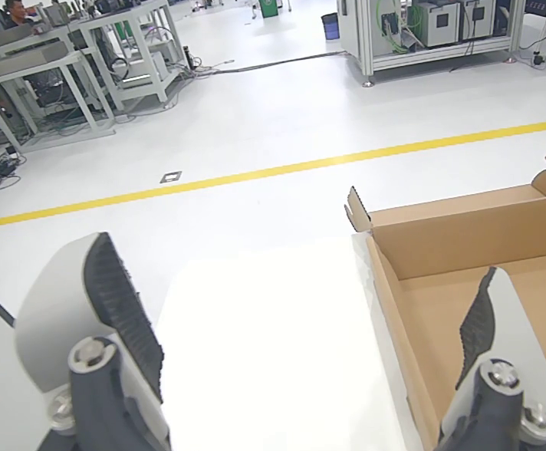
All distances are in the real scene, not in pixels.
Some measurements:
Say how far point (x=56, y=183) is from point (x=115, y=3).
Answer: Around 67.7 inches
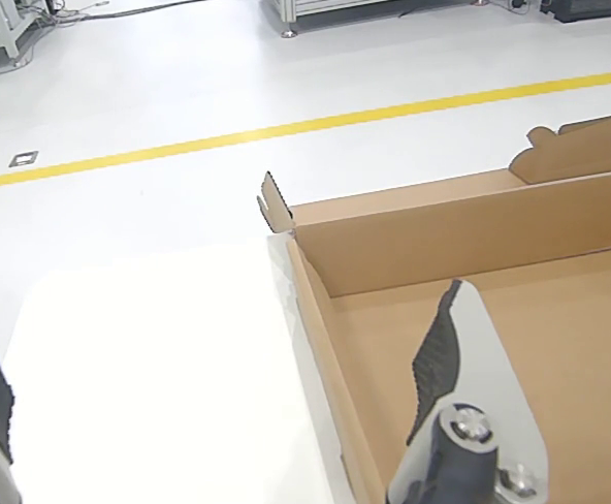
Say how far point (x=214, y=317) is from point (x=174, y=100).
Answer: Around 87.0 inches
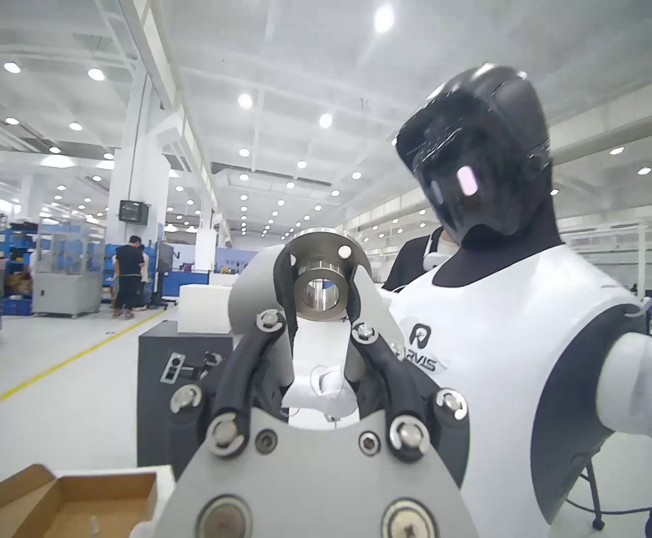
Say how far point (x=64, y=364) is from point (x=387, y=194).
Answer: Around 312.4 inches
